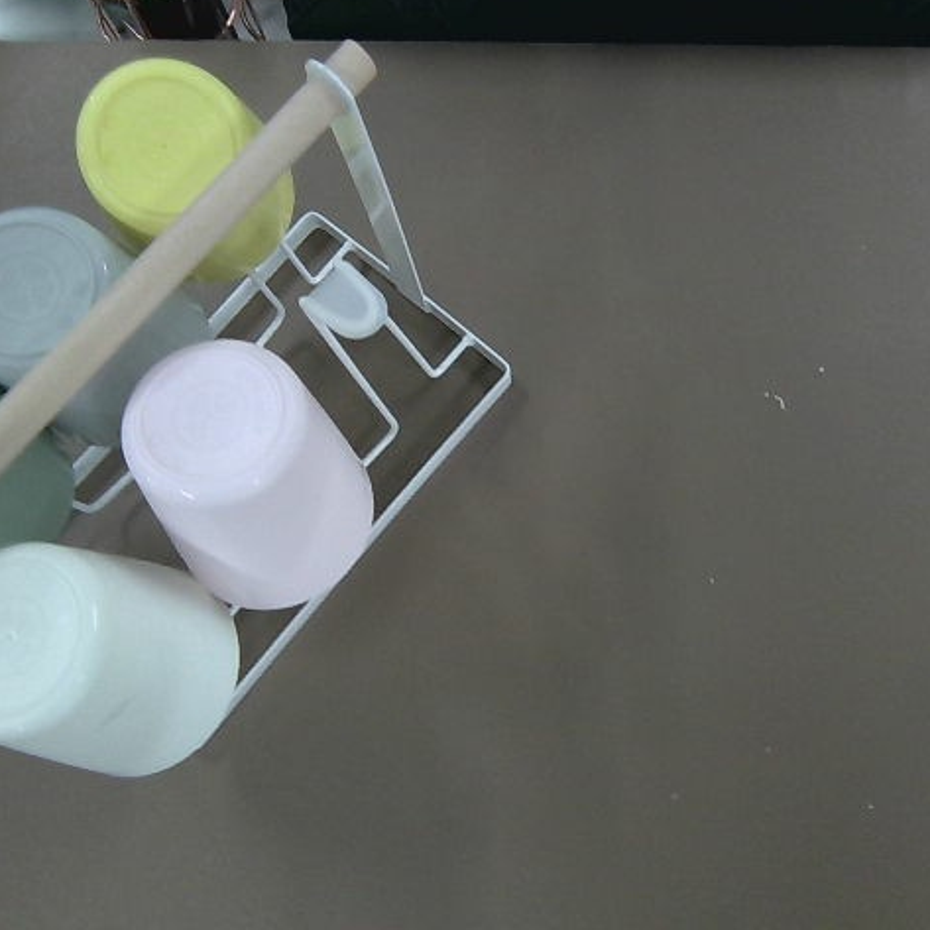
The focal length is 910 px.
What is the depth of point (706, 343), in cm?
44.7
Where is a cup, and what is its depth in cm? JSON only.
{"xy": [254, 482], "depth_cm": 26.9}
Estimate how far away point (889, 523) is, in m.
0.418
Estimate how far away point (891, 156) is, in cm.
46.4
